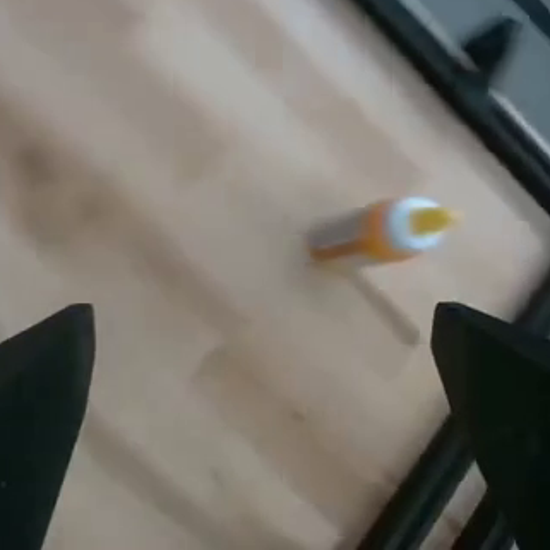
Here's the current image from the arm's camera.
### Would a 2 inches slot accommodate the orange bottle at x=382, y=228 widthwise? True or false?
true

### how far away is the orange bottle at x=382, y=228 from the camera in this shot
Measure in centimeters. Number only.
28.2

